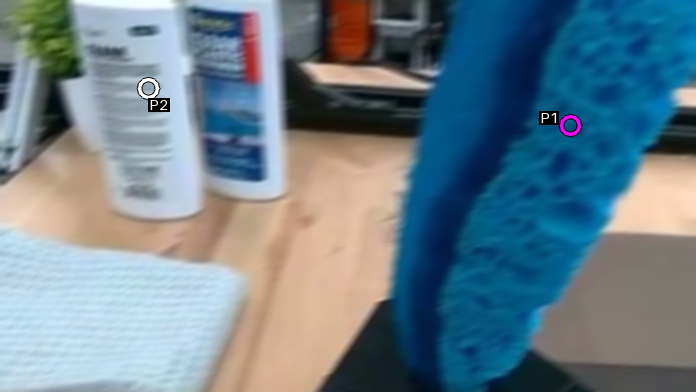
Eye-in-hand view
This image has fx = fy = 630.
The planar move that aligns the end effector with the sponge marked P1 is one centimetre to the right and four centimetres up.
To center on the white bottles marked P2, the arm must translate left.
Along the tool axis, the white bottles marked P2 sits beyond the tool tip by thirty centimetres.
